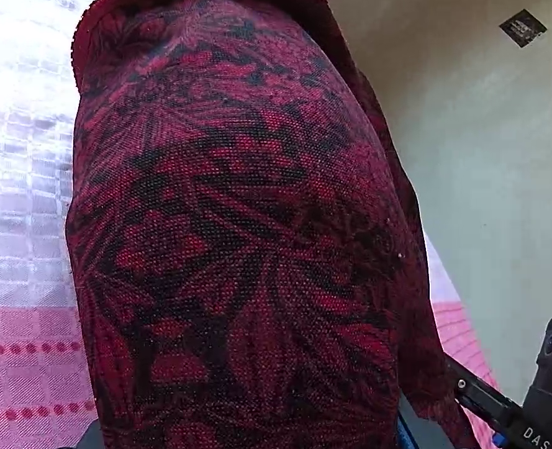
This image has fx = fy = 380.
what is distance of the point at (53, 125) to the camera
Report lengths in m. 0.170
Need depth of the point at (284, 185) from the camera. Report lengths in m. 0.076
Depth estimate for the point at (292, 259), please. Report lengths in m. 0.073
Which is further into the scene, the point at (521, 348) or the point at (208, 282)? point at (521, 348)
